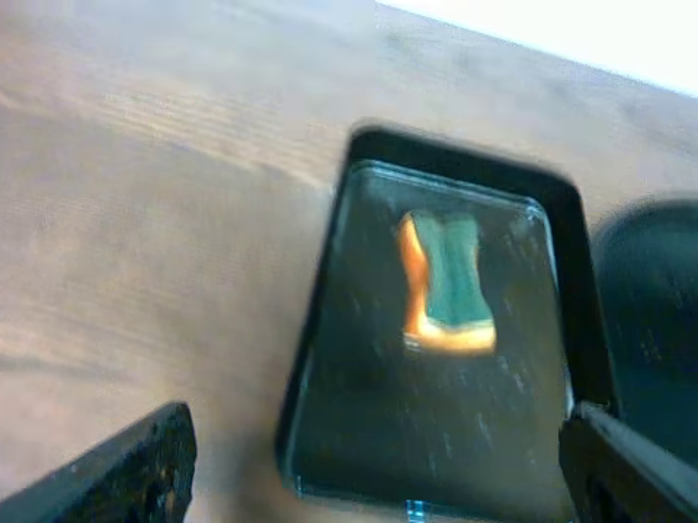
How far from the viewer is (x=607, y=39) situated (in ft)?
1.84

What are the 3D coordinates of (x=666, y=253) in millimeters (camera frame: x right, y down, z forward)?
(275, -7, 389)

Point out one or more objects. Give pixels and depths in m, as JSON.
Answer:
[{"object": "sponge", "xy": [448, 284], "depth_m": 0.297}, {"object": "tray", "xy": [332, 362], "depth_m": 0.288}]

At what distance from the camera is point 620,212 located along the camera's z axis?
0.41m

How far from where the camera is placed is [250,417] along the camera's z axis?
26.4 centimetres

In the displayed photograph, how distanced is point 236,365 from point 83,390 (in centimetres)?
7.9

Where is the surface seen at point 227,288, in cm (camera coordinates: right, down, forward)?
(-7.7, 1.7, 30.7)

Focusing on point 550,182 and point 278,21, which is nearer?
point 550,182

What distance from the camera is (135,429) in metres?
0.08

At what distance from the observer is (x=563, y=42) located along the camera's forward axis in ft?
1.88

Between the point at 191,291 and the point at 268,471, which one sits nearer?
the point at 268,471

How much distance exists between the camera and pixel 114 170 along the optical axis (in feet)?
1.14

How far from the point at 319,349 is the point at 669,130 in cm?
49.1

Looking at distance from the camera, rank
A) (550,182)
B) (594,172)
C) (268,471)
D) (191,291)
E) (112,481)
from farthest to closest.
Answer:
(594,172), (550,182), (191,291), (268,471), (112,481)

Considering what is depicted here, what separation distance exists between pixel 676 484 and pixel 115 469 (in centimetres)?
8.0

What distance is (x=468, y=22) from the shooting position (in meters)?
0.58

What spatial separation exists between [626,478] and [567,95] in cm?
54.1

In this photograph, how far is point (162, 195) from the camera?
342 mm
